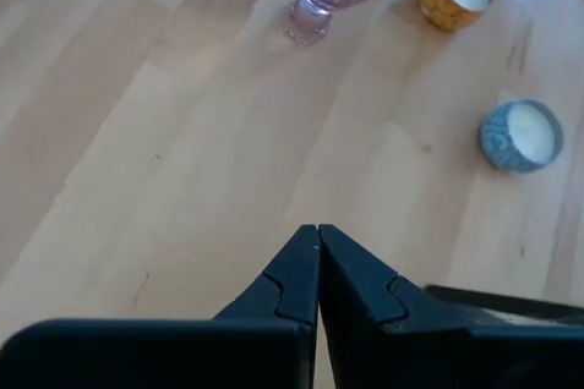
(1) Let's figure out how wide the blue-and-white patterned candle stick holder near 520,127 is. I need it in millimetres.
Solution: 70
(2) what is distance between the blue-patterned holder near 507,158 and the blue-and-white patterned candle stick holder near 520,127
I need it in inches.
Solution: 1.1
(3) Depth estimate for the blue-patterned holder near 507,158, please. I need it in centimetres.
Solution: 32.7
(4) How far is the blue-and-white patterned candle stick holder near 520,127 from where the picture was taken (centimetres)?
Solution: 32.5
